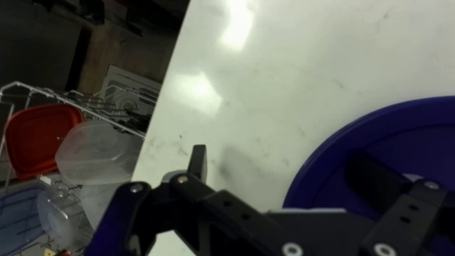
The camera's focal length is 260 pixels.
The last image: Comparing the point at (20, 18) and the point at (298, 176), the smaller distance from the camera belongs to the point at (298, 176).
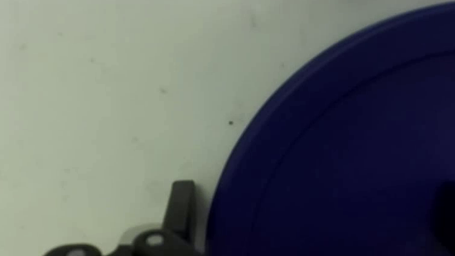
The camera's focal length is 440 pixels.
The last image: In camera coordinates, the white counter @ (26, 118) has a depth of 16.1 centimeters.
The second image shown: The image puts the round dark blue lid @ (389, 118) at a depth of 14.9 centimeters.
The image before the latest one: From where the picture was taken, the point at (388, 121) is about 14.6 centimeters away.
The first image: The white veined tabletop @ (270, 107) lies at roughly 17.1 centimeters from the camera.
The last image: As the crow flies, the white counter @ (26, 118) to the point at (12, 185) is 2.6 centimeters.
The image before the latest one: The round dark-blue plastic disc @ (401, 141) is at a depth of 14.9 centimeters.
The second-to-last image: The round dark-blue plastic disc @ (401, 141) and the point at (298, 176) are 6.1 centimeters apart.
